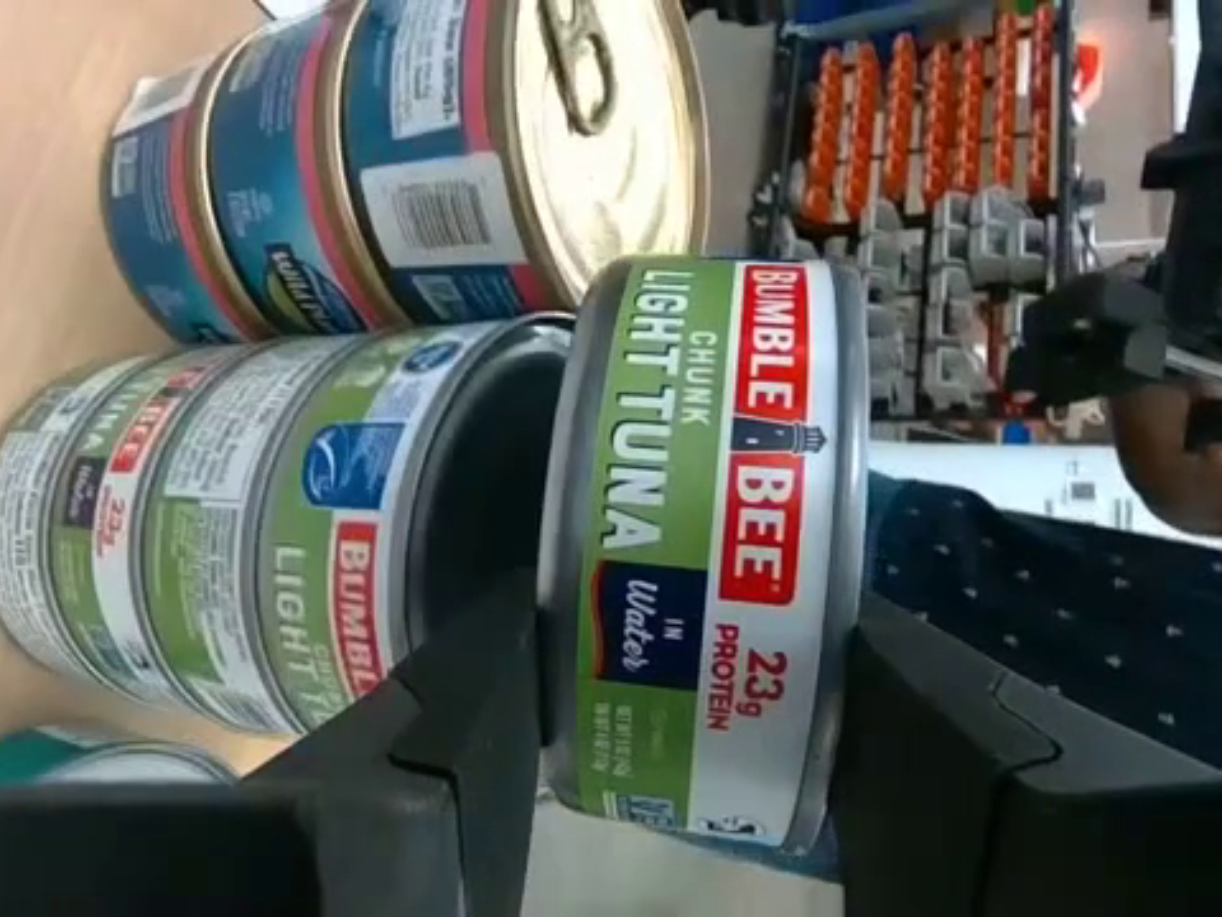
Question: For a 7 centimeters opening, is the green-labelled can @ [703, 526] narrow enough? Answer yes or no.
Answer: yes

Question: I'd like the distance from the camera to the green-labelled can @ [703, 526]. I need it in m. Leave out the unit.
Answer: 0.086

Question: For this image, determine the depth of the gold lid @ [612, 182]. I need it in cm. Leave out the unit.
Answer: 16.4

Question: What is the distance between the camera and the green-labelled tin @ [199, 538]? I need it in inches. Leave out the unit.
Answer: 5.3

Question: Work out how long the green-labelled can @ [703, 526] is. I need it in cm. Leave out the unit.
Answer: 6.9

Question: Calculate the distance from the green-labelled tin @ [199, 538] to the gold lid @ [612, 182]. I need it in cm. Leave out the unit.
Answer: 10.1

